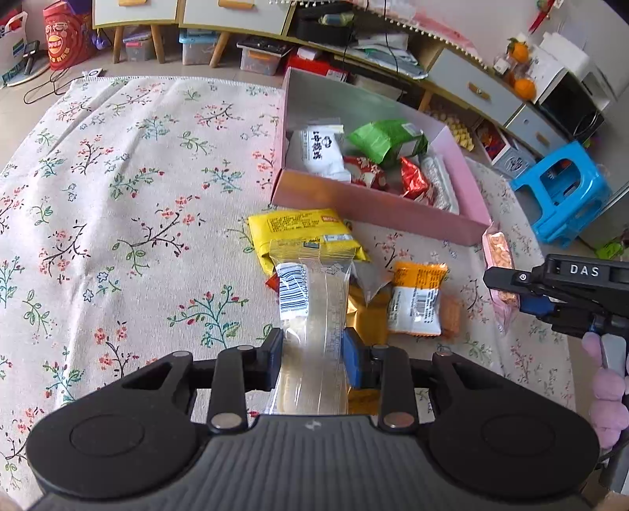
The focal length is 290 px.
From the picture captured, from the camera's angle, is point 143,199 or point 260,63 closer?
point 143,199

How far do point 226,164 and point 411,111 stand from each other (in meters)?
0.27

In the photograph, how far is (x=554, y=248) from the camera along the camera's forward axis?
1.07 m

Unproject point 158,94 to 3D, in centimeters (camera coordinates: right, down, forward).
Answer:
(-18.6, -21.0, 27.3)

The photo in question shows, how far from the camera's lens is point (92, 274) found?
170 millimetres

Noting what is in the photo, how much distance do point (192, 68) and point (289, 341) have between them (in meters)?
1.13

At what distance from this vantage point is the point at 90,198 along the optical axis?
0.19 meters

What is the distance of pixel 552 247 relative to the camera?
1060mm

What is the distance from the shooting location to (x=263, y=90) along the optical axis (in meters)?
0.33

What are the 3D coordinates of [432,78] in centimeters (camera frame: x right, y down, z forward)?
(45.0, -70.4, 86.0)

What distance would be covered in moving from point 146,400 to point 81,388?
14.2 centimetres

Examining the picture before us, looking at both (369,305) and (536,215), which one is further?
(536,215)

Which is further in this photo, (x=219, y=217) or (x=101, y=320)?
(x=219, y=217)

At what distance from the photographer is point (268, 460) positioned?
47mm

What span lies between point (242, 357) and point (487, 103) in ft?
4.29

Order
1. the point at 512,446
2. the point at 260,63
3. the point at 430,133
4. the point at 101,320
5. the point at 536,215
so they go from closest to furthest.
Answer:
the point at 512,446, the point at 101,320, the point at 430,133, the point at 260,63, the point at 536,215

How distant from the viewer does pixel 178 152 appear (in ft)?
0.80

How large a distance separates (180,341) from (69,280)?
10.1cm

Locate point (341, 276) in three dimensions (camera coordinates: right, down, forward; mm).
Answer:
(15, 5, 147)

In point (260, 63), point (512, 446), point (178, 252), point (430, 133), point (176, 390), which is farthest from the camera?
point (260, 63)

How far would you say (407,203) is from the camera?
247mm

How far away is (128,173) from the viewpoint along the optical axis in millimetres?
216

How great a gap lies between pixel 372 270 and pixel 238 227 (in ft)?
0.36
